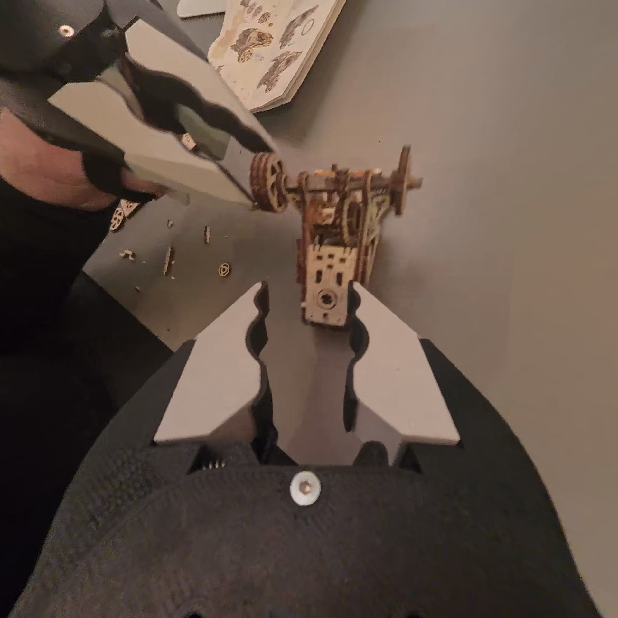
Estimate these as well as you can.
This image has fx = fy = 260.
Q1. How far away from the viewer does pixel (442, 431) sit?
(1) 12 centimetres
(2) 6 centimetres
(3) 47 centimetres
(4) 24 centimetres
A1. 2

Q2. Let me know the depth of pixel (568, 468).
(1) 8 centimetres
(2) 31 centimetres
(3) 20 centimetres
(4) 13 centimetres
A2. 4

Q3. Looking at this photo, would you say pixel (307, 236) is nearer to the camera than pixel (107, 318)?
(1) No
(2) Yes
A3. 2

Q4. For this image, determine the depth of pixel (339, 222).
(1) 9 centimetres
(2) 15 centimetres
(3) 4 centimetres
(4) 6 centimetres
A4. 2

Q5. What depth does the camera see pixel (343, 296) at?
(1) 15 centimetres
(2) 8 centimetres
A5. 1

Q6. What distance is pixel (597, 593) from the camera at?
(1) 11 centimetres
(2) 16 centimetres
A6. 1

